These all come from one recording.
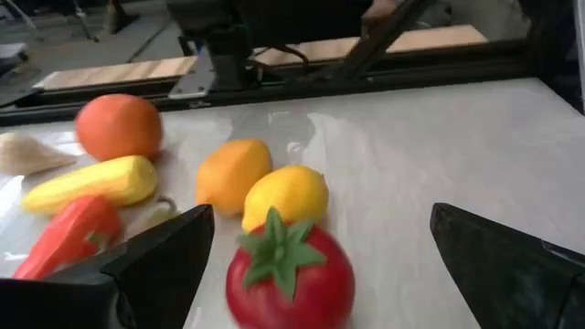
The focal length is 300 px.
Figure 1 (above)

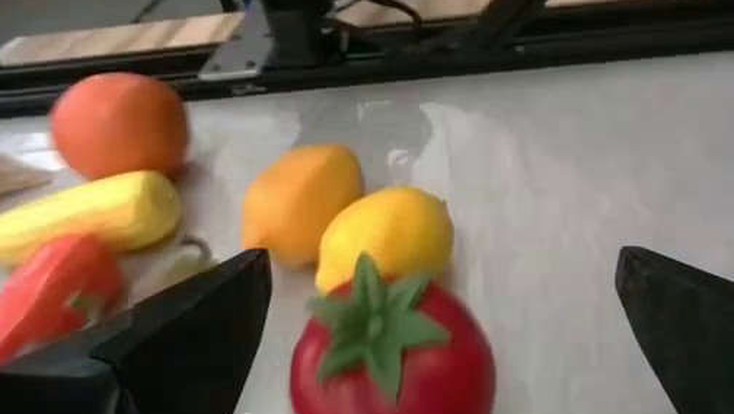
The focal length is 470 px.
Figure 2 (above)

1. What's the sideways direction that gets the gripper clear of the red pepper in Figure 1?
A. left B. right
B
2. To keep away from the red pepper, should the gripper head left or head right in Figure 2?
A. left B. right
B
